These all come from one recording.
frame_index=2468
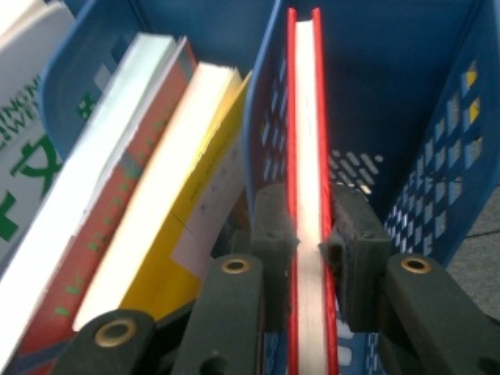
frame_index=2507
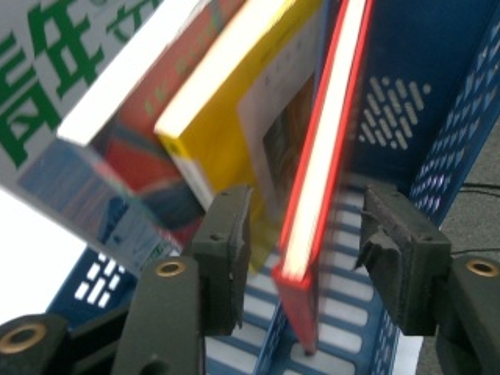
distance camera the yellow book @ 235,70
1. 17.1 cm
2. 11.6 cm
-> 1
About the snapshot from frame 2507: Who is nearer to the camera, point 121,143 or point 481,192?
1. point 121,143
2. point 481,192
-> 1
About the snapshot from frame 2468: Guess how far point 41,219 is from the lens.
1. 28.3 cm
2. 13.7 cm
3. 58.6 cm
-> 2
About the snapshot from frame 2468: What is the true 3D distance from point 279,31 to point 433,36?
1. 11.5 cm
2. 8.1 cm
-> 2
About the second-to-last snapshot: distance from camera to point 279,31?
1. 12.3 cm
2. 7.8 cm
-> 1
